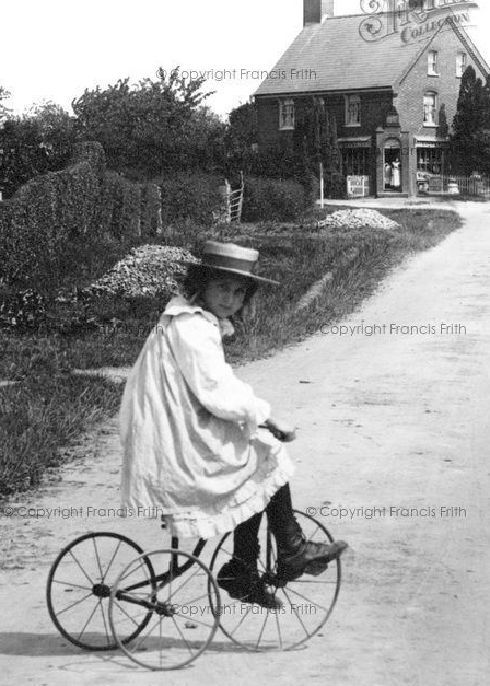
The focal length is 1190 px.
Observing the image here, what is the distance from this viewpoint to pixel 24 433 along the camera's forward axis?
9.25m

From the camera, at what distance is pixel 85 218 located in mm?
23604

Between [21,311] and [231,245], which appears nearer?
[231,245]

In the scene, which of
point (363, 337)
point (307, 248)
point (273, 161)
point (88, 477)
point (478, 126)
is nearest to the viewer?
point (88, 477)

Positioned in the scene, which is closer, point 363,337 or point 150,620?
point 150,620

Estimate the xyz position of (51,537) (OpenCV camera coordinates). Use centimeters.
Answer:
(-118, 119, 729)

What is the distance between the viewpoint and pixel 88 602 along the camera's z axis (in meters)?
6.00

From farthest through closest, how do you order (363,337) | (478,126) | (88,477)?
1. (478,126)
2. (363,337)
3. (88,477)

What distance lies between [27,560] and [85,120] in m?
42.2

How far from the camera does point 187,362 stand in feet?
15.9

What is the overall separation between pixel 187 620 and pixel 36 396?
538cm

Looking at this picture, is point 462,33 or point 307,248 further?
point 462,33

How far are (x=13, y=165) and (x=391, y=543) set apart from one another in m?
22.4

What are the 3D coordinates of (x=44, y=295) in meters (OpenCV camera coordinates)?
(-2.98, -0.70, 17.69)

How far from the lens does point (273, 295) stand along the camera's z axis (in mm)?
17747

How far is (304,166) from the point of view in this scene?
43.9m

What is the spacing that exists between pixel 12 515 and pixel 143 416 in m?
3.20

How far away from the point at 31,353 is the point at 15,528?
6.25 metres

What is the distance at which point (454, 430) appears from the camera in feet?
33.9

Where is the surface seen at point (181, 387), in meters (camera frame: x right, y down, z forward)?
(-0.26, 0.18, 4.89)

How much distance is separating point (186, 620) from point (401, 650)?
3.44ft

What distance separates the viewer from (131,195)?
86.9 feet

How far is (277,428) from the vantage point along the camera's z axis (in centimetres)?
498
